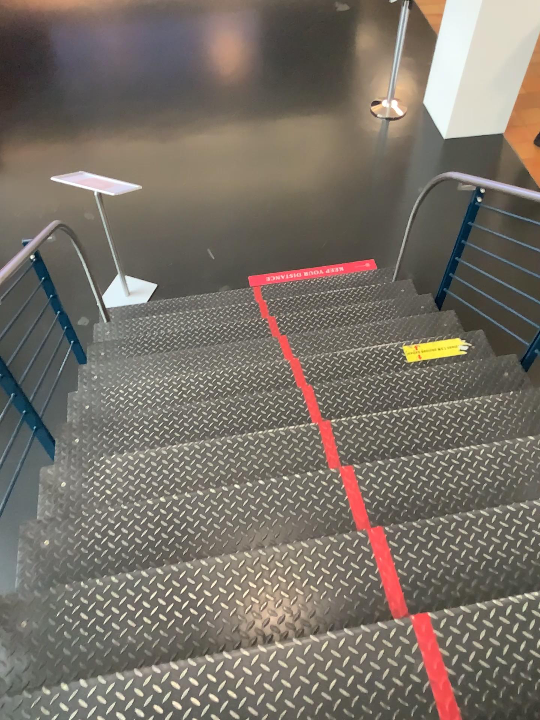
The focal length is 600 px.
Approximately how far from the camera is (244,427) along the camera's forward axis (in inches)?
100

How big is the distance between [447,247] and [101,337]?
105 inches

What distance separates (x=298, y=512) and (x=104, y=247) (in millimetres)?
3332

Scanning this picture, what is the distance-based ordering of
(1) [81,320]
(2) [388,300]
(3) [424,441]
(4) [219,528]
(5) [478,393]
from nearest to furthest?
(4) [219,528] < (3) [424,441] < (5) [478,393] < (2) [388,300] < (1) [81,320]

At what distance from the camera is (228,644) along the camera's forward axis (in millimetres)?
1602

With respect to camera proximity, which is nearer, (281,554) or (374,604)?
(374,604)

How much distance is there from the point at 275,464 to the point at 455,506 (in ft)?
2.27

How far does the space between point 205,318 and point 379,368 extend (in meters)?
1.32

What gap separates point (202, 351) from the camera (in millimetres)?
3312

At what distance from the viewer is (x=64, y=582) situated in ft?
5.90

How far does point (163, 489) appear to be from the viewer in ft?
7.17

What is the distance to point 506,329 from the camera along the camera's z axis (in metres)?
3.23

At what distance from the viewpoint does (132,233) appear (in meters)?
4.82

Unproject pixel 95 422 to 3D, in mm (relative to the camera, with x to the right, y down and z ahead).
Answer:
(-781, 312, 2688)

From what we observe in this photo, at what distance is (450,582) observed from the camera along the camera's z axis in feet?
5.66

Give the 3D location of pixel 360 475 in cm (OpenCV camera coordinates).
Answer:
(33, 45, 217)

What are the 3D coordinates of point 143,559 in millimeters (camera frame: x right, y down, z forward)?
(-388, 641, 1846)

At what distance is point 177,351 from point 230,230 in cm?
182

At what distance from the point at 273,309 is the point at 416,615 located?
257 cm

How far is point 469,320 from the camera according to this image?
349 cm

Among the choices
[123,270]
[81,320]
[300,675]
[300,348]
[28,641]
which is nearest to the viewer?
[300,675]

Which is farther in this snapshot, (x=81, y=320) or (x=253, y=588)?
(x=81, y=320)

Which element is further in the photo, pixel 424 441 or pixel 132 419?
pixel 132 419
